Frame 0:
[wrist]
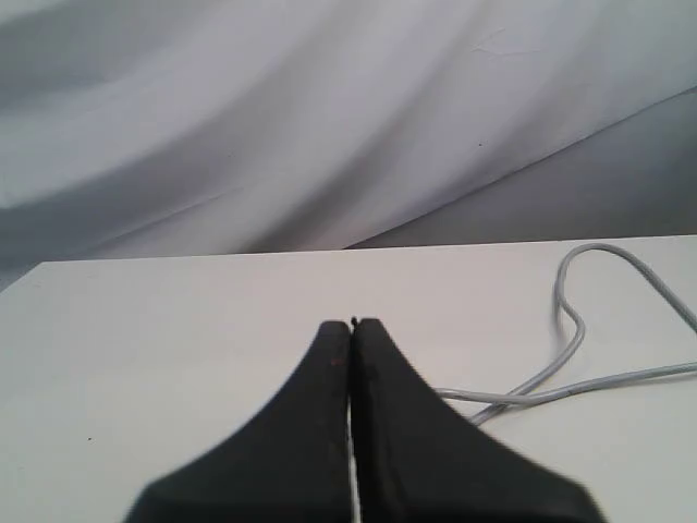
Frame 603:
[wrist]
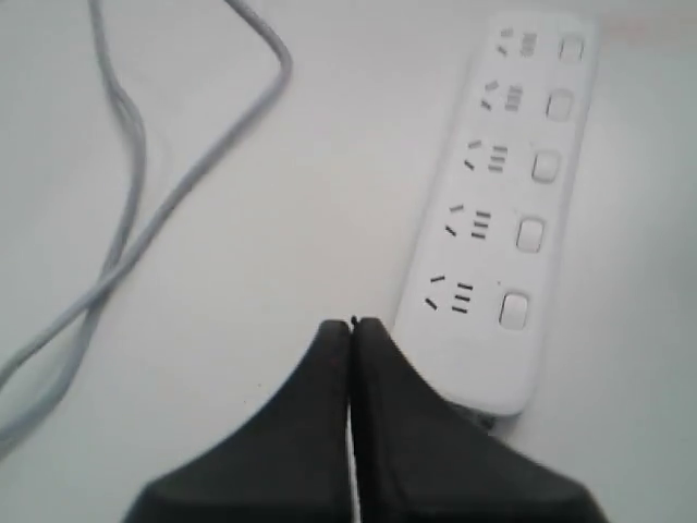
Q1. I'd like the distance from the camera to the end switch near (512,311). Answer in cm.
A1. 26.7

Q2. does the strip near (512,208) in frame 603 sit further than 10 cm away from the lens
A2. Yes.

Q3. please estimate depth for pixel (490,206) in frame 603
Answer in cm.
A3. 29.1

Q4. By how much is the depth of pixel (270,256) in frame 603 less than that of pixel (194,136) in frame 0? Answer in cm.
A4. 54.9

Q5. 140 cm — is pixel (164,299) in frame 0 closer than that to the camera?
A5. Yes.

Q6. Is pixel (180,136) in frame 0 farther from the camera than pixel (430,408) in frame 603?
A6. Yes.

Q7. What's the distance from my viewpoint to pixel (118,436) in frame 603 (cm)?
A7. 30.9

